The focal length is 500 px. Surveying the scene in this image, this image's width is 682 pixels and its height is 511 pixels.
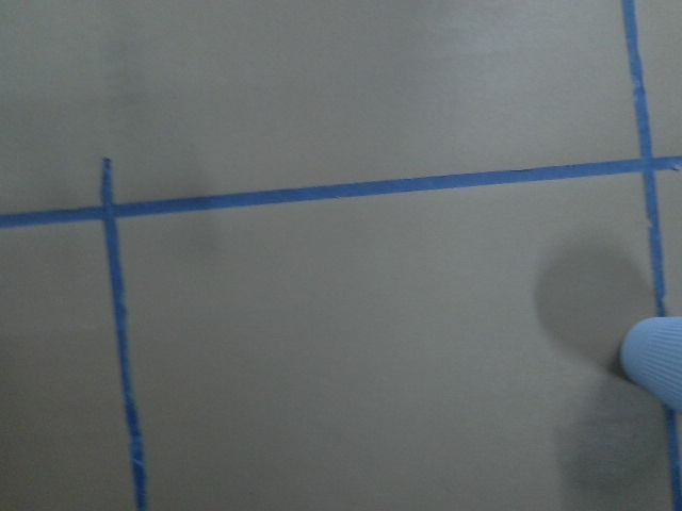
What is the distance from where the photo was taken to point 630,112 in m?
0.373

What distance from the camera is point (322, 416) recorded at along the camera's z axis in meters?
0.363

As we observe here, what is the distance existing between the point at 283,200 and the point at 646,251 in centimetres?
27.5

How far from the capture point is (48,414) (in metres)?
0.356

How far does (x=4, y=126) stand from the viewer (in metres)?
0.355

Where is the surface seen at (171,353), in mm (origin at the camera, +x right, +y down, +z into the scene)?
(-123, 69, 359)

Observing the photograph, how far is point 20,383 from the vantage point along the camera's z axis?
355mm

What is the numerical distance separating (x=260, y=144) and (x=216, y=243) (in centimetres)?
7.9

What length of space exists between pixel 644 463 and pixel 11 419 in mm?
469

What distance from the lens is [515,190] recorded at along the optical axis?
1.212 ft

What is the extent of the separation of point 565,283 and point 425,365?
0.398ft

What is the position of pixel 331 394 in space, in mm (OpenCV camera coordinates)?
(-7, 100, 364)

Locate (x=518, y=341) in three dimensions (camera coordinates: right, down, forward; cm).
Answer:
(13.2, 6.2, 37.0)

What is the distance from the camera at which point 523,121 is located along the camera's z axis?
0.370m

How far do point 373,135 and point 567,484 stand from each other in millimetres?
299

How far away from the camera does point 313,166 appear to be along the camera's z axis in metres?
0.364

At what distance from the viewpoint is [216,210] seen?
36.1 centimetres

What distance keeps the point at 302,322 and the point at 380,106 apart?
0.169m
